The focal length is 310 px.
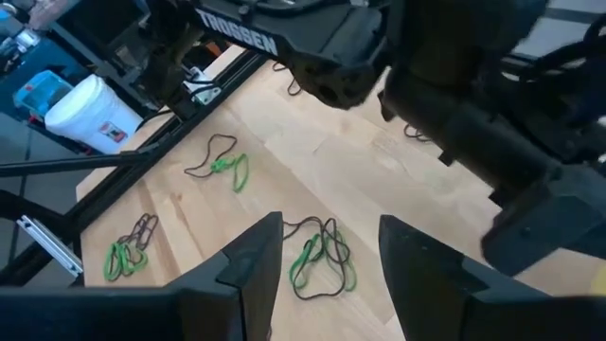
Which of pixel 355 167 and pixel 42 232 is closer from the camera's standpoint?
pixel 355 167

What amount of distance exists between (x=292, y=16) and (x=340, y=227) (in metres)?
0.258

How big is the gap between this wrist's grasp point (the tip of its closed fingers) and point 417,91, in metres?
0.125

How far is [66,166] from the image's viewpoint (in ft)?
1.897

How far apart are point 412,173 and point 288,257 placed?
19.6 centimetres

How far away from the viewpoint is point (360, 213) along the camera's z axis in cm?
39.9

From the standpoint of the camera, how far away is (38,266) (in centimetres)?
66.0

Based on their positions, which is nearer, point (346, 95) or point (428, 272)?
point (428, 272)

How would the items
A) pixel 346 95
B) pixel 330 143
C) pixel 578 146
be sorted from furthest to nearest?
pixel 330 143 > pixel 346 95 > pixel 578 146

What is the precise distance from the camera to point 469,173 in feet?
1.188

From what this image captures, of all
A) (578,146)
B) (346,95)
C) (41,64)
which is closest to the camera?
(578,146)

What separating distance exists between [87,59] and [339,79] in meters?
2.696

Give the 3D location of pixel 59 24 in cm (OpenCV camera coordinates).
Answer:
(-168.6, -102.0, 209.8)

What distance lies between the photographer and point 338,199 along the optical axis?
0.425m

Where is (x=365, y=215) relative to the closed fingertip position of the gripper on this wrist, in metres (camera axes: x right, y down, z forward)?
(0.069, 0.037, 0.284)

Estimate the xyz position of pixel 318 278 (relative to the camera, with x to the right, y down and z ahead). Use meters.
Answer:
(0.018, 0.131, 0.376)

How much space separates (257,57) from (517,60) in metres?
0.501

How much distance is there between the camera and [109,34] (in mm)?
2494

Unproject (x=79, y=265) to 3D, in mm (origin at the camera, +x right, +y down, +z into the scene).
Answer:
(-441, 184, 597)

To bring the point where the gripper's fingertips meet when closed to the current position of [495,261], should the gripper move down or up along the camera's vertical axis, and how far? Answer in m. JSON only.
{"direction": "down", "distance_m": 0.024}

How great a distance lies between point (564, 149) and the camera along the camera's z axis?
16.0 cm

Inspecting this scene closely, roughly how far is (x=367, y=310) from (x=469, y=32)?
0.940 feet

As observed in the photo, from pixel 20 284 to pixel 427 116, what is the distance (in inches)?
34.55

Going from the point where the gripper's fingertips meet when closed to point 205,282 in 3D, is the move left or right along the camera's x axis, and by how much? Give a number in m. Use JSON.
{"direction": "left", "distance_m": 0.029}

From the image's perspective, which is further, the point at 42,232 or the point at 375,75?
the point at 42,232

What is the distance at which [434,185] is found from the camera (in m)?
0.375

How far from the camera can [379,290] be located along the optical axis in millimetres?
339
